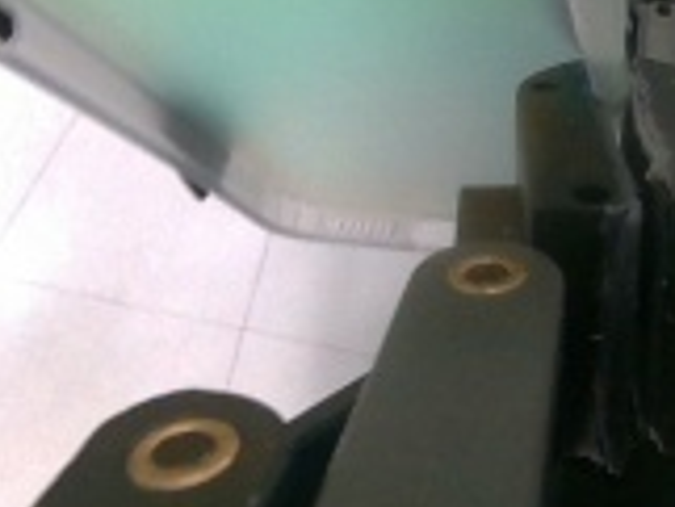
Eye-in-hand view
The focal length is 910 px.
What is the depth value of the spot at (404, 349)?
0.072 m
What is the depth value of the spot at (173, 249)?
0.385 m
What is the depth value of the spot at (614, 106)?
0.105 m
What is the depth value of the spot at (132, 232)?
0.387 m
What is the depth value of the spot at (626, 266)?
0.086 m
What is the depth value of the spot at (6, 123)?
0.421 m
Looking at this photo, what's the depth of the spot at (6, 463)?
0.303 m
